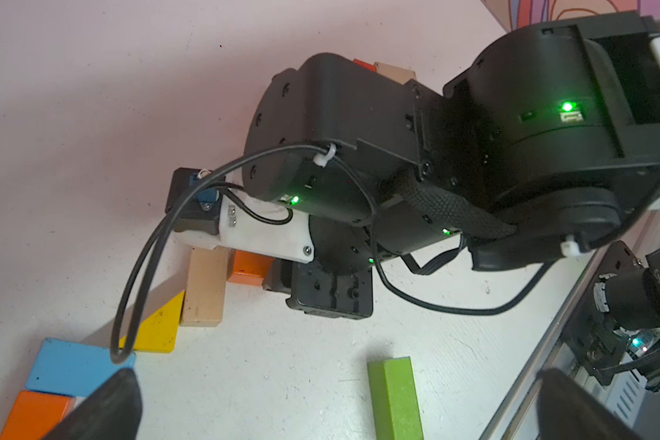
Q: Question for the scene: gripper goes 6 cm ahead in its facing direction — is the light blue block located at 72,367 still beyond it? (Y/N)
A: Y
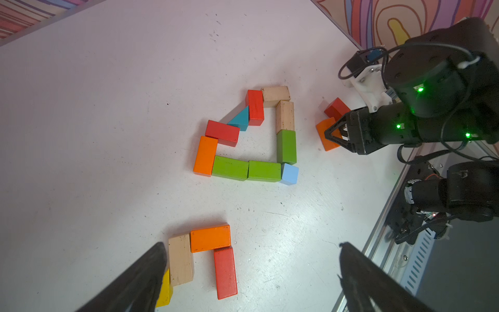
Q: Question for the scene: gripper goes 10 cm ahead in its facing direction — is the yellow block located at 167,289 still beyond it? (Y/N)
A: N
